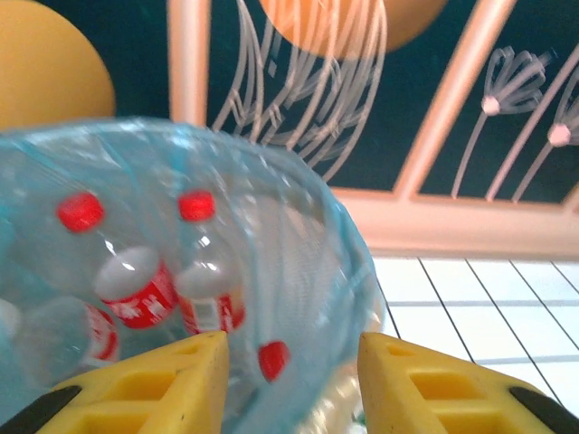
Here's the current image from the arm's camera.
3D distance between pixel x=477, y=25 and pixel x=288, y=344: 43 cm
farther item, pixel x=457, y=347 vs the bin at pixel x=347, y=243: pixel x=457, y=347
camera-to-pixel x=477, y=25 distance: 43 cm
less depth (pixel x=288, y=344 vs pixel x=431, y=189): pixel x=288, y=344
